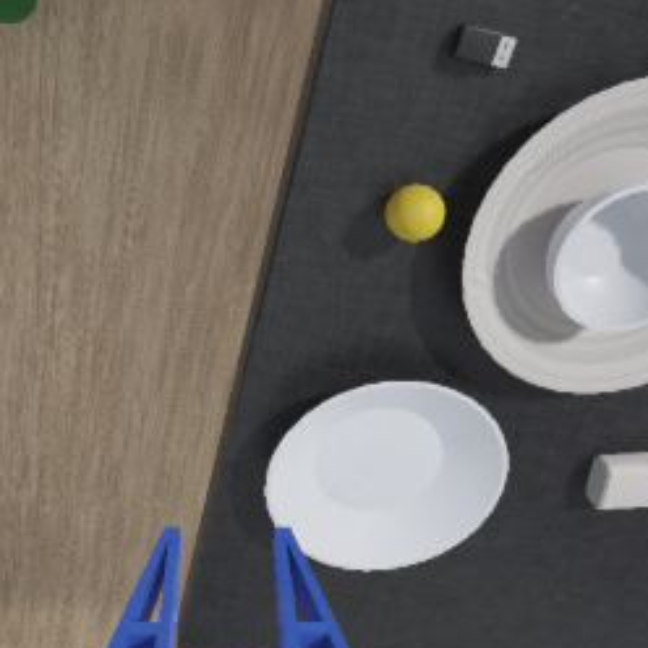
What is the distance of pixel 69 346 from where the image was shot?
3.647 ft

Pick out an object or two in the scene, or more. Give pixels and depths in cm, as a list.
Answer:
- ball [414,212]: 30.3 cm
- plate [388,474]: 42.1 cm
- plug [482,45]: 28.7 cm
- bowl [631,254]: 36.6 cm

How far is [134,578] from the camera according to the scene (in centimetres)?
145.6

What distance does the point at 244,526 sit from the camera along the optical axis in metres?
0.427

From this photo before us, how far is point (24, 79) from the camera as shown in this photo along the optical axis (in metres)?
0.857

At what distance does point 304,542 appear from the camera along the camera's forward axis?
413mm

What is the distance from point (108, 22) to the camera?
0.845 metres

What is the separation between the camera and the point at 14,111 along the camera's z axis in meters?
0.876

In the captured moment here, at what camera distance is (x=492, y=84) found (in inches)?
12.12
